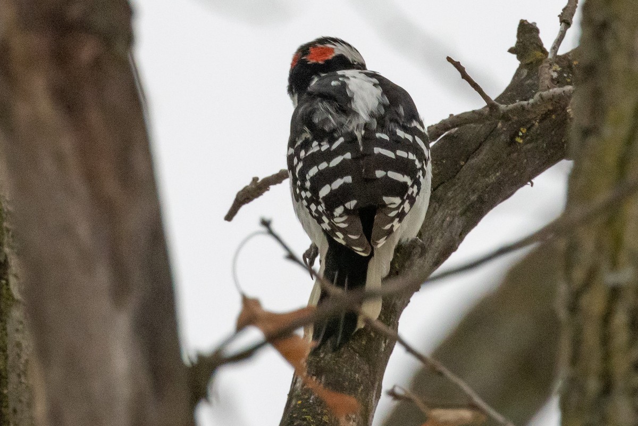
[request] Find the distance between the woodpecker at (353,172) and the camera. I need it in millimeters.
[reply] about 655 millimeters
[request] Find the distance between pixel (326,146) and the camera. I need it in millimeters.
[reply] about 685 millimeters
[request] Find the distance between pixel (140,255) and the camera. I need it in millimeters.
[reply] about 361 millimeters
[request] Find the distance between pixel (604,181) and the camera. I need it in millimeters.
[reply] about 364 millimeters
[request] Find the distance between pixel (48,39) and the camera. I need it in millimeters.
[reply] about 361 millimeters
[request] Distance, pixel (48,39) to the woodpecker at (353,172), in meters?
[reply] about 0.313 meters
